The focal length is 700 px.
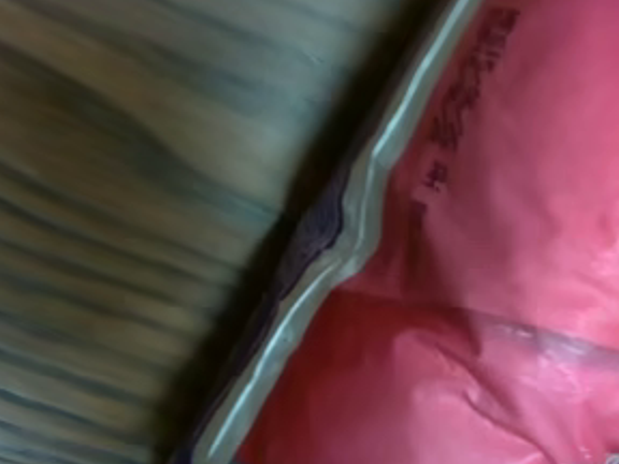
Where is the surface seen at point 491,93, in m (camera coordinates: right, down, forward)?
(0.021, -0.016, 0.078)

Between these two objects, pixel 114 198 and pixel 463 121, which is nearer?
pixel 463 121

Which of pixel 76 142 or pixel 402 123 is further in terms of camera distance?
pixel 76 142

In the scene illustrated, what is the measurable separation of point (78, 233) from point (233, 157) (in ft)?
0.085

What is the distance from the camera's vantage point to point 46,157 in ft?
0.355

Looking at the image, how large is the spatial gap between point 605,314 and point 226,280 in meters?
0.063

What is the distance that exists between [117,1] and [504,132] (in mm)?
63

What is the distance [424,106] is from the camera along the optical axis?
0.275 ft

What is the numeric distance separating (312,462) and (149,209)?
54 mm

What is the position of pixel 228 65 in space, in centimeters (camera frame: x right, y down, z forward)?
(-1.2, -2.6, 11.2)

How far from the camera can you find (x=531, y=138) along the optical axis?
0.074m

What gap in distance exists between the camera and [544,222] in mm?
71

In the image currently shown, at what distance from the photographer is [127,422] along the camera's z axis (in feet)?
0.375

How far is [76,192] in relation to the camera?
0.109 m

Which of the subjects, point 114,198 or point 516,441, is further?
point 114,198

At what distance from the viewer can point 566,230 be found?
0.070 metres

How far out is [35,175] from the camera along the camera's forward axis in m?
0.108

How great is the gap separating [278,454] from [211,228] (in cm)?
4.7

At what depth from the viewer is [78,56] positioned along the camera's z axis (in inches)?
4.24

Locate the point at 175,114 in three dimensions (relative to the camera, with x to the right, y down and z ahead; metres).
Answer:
(-0.020, -0.018, 0.111)
